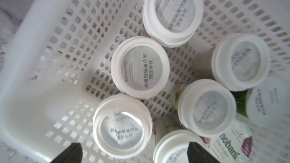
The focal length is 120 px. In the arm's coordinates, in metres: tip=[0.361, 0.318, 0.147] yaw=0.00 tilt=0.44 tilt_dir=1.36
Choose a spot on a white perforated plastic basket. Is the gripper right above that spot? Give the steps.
White perforated plastic basket: pixel (9, 73)
Spot straight below the gripper: (133, 129)
Offset right in the picture: about -0.106 m
Offset up in the picture: about 0.058 m
Picture right, in the arm's axes = (cos(yaw), sin(yaw)) = (cos(0.00), sin(0.00)) = (1.000, 0.000)
Picture up, in the arm's axes = (-sin(yaw), cos(yaw)) = (0.000, 1.000)
Move = offset right * picture right + offset up * picture up = -0.106 * (1.000, 0.000) + 0.058 * (0.000, 1.000) = (-0.106, 0.058) m
New position = tip + move = (0.361, 0.318) + (-0.106, 0.058) = (0.255, 0.376) m
Distance to move = sqrt((-0.106)^2 + 0.058^2) = 0.121 m
Lined up (within 0.02 m)? 0.121 >= 0.02, so no
